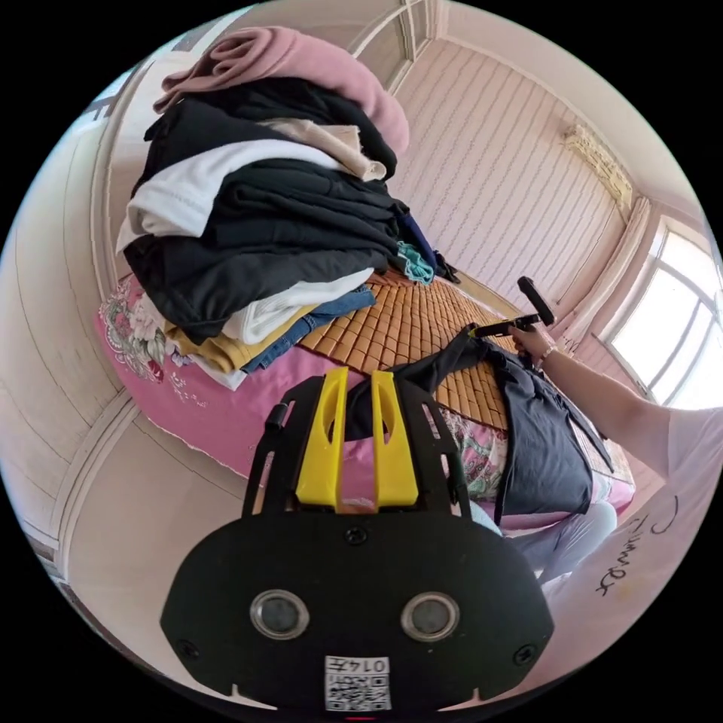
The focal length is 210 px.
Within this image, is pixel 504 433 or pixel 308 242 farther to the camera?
pixel 504 433

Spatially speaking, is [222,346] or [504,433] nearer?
[222,346]

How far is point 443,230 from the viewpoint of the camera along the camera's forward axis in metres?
1.80

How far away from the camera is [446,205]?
1635 mm

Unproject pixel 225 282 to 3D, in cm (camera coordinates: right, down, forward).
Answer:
(-10.6, -6.7, 13.5)

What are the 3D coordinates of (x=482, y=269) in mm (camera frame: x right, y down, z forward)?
(1287, -1070, 1940)

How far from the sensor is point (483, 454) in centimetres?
31.5

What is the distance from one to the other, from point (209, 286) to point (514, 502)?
54.7 cm

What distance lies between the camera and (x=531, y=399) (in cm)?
47.5

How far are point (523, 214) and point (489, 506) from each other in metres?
2.56

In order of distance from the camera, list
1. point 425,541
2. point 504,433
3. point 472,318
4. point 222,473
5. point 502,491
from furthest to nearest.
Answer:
1. point 472,318
2. point 222,473
3. point 504,433
4. point 502,491
5. point 425,541

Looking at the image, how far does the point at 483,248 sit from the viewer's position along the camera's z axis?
5.879ft

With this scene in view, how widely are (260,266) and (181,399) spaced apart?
1.072 feet

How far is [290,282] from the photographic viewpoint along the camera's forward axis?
179mm

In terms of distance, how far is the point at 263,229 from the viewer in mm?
149

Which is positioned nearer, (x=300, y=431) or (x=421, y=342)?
(x=300, y=431)

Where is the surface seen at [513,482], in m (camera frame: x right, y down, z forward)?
(0.277, 0.208, 0.301)

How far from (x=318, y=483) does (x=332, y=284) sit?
25.3cm

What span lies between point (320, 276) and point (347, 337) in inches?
7.06

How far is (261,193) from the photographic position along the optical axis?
0.385ft

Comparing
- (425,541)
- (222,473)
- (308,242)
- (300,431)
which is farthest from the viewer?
(222,473)

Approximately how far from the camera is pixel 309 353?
335 mm

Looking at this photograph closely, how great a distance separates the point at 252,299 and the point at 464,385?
415 millimetres
